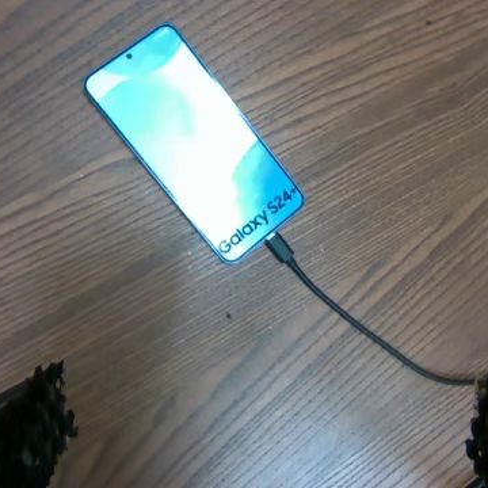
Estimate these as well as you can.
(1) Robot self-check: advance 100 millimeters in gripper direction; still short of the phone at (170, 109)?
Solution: Yes
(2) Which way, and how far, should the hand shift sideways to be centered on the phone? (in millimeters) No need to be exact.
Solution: 71 millimeters left
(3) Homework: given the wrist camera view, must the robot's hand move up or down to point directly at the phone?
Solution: Up
